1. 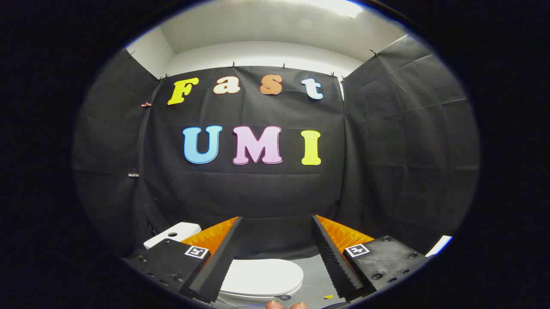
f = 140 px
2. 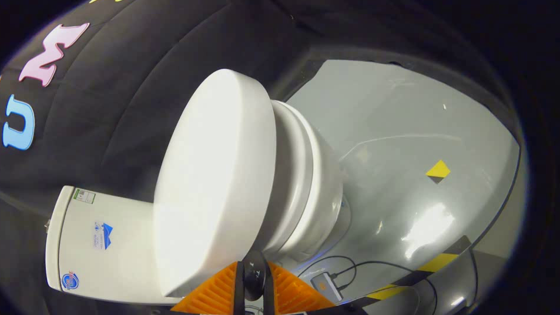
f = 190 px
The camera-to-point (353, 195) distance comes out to 53 centimeters.
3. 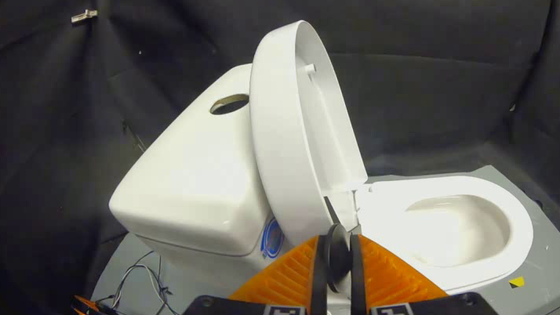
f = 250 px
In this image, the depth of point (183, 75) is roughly 92 centimeters.
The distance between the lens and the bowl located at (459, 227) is 55 centimeters.
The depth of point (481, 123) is 90 centimeters.
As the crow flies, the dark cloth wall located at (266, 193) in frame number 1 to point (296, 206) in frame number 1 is 27 centimeters.
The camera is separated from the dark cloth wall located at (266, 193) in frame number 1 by 99 centimeters.
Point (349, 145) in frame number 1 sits 109 centimeters from the camera.
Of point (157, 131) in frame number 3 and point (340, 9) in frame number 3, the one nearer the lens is point (340, 9) in frame number 3.
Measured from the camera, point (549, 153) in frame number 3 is 70 centimeters away.
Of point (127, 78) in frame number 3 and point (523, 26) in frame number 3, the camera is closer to point (523, 26) in frame number 3.
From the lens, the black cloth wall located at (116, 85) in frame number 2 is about 50 centimeters away.
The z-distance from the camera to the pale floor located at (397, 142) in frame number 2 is 53 centimeters.
